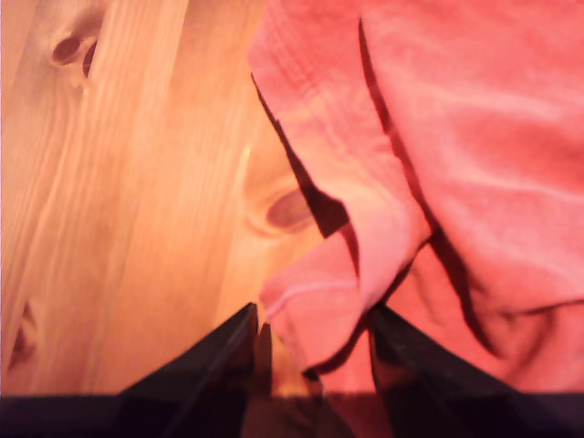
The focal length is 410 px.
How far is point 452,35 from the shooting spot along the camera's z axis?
0.159m

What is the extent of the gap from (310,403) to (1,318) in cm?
15.3

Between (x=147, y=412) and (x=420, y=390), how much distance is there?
0.179ft

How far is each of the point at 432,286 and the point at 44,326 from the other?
0.560 feet

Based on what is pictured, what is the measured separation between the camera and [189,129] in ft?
0.619

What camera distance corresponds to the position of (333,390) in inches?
5.31

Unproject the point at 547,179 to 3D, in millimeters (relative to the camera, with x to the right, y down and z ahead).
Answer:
(82, -16, 139)

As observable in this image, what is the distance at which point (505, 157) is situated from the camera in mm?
142

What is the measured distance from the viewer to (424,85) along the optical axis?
0.151 metres

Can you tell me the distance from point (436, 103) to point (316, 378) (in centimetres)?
10.9

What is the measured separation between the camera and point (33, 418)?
2.16 inches

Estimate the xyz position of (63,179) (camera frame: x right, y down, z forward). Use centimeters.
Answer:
(-11.6, -2.3, 20.1)

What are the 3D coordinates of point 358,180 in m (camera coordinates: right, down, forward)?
(0.020, -0.017, 0.151)

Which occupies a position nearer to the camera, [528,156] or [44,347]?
[528,156]

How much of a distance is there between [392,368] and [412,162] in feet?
0.230

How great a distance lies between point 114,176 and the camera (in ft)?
0.638

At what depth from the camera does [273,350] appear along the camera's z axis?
16.0cm

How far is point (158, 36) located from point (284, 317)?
0.153 metres

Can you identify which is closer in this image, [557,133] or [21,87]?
[557,133]

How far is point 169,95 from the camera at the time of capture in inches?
7.67

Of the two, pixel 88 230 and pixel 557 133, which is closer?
pixel 557 133
